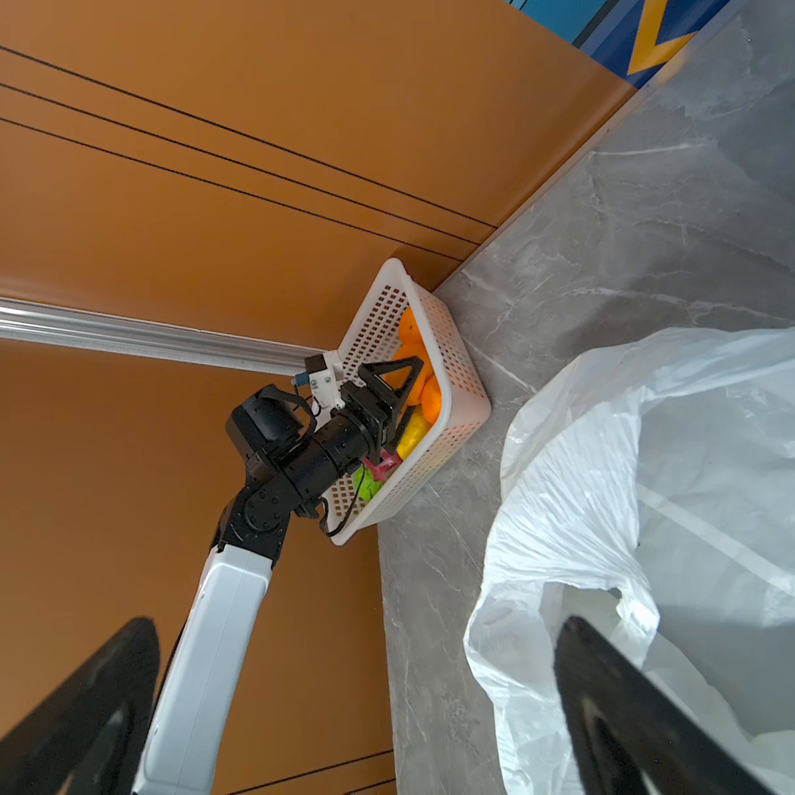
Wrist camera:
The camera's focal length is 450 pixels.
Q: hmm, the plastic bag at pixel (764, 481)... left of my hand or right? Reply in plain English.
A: Right.
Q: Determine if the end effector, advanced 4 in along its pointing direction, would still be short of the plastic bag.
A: Yep.
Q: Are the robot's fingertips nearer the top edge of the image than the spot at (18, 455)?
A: Nope.
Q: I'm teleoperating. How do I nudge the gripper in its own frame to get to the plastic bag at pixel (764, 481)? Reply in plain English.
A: Move 11.3 in to the right, 4.2 in down and 7.2 in forward.
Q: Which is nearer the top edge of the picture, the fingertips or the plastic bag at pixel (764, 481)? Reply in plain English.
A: The plastic bag at pixel (764, 481) is nearer the top of the picture than the fingertips.
